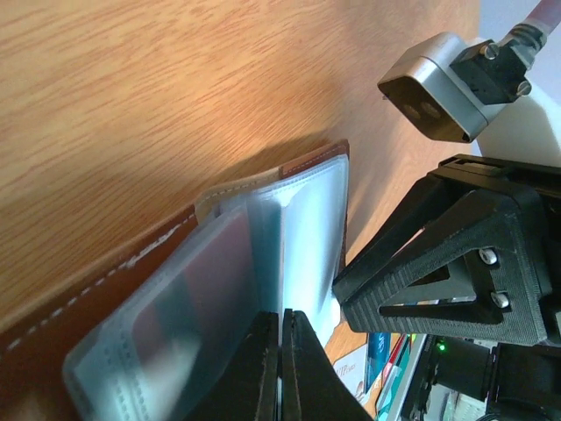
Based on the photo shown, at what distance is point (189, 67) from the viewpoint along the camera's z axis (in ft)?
0.308

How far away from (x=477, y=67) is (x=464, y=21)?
0.290 meters

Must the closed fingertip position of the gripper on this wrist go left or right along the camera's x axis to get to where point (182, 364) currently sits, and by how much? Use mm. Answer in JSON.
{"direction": "left", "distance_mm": 25}

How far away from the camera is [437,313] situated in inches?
5.87

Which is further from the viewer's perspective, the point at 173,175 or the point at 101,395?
the point at 173,175

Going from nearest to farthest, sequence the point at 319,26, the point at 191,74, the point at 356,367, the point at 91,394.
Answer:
the point at 91,394
the point at 191,74
the point at 319,26
the point at 356,367

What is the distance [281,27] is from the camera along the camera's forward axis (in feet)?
0.401

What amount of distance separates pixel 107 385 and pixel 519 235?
139 mm

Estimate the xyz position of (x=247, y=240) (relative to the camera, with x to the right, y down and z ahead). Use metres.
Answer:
(-0.009, 0.010, 0.105)

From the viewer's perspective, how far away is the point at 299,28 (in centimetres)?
13.0

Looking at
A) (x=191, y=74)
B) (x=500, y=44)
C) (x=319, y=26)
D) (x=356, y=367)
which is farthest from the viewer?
(x=356, y=367)

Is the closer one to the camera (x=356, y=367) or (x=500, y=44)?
(x=500, y=44)

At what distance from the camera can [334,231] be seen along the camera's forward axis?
0.508 feet

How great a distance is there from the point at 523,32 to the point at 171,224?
136 millimetres

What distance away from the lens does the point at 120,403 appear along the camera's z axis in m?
0.072

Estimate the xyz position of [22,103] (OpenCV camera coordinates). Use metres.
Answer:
(-0.049, -0.020, 0.065)

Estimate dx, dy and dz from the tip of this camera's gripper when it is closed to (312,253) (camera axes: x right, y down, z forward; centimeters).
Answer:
(1.3, -1.6, 4.4)

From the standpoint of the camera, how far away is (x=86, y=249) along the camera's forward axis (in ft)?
0.259

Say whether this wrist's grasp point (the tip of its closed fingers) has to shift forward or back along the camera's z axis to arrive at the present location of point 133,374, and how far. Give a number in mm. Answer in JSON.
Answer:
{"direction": "back", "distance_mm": 21}

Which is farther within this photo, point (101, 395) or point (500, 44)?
point (500, 44)

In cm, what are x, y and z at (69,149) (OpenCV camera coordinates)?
(-4.4, -1.2, 7.3)

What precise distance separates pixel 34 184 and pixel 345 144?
0.135 metres

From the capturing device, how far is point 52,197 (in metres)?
0.071

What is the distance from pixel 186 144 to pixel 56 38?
0.038 m

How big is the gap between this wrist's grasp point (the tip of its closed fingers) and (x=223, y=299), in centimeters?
1.8

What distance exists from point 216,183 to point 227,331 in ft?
0.148

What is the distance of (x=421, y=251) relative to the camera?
14.0 centimetres
